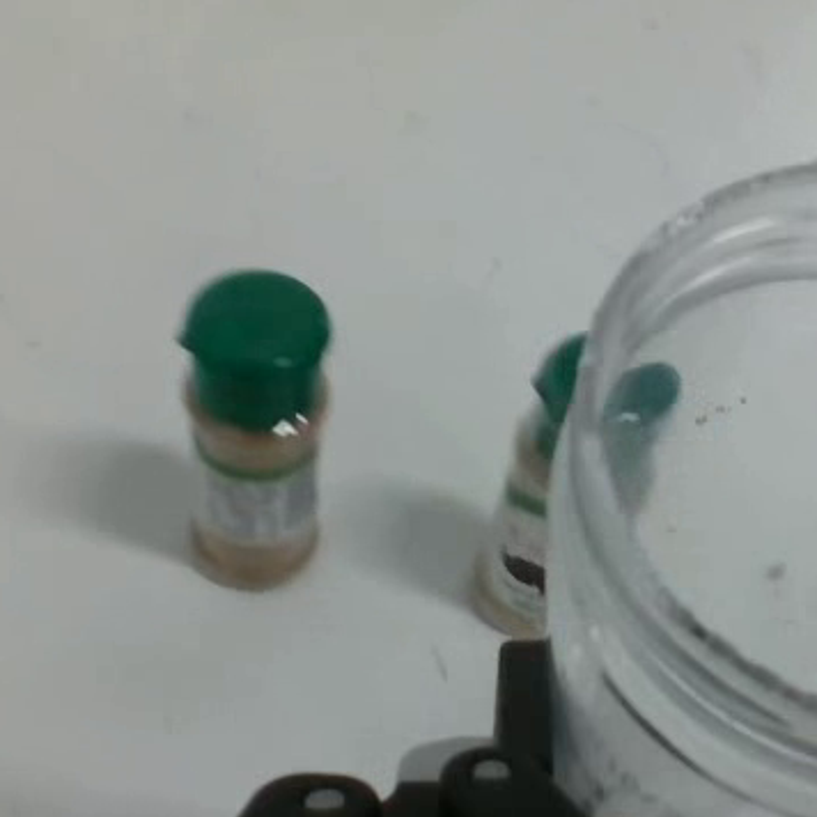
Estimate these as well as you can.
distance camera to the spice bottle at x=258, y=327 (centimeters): 34.6
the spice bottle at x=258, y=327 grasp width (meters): 0.033
